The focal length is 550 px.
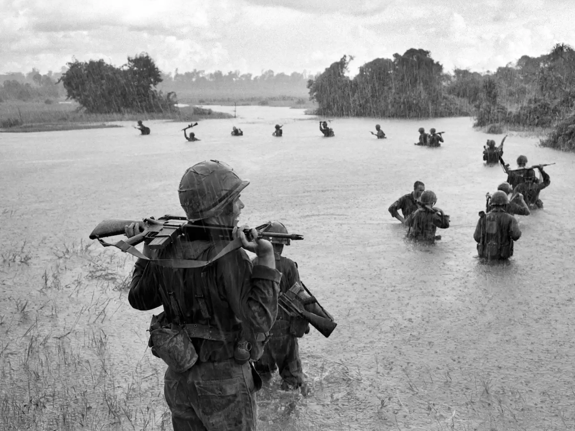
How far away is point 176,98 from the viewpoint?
165ft

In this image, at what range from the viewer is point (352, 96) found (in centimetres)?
4494

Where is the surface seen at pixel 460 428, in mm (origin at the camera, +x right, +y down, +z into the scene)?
(1130, 1392, 3577)

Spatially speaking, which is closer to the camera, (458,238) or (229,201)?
(229,201)

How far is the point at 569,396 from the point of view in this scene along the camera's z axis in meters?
3.95

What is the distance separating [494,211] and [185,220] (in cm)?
507

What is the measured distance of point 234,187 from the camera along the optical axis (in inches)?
99.0

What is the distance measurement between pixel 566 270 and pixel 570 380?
2998mm

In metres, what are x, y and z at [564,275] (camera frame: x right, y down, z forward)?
(3.37, 0.72, 6.65)

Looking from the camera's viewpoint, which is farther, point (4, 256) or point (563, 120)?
point (563, 120)

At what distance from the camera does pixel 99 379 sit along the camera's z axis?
4306mm

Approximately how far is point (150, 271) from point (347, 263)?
4991 mm

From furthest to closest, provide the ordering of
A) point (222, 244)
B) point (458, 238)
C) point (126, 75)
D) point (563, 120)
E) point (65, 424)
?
point (126, 75), point (563, 120), point (458, 238), point (65, 424), point (222, 244)

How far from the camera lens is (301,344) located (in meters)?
4.91

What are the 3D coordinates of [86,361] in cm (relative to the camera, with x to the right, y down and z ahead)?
(-167, 121, 460)

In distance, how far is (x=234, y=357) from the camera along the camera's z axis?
2454 mm

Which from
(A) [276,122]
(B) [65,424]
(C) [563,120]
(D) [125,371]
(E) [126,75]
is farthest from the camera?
(E) [126,75]

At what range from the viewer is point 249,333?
242 centimetres

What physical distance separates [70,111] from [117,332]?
4338 centimetres

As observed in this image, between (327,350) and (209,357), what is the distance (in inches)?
99.0

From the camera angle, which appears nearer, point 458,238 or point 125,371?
point 125,371

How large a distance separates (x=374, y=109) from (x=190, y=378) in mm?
40595

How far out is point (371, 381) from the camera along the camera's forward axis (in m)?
4.25
